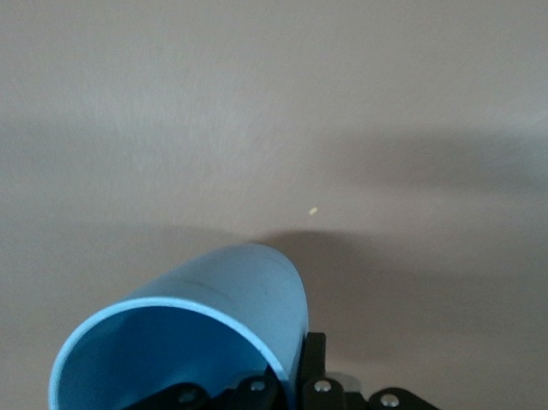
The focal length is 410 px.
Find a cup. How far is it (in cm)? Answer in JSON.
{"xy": [189, 352], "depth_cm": 18.3}
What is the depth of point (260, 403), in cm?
11.1
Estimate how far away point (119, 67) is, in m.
0.229
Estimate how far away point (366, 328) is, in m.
0.250
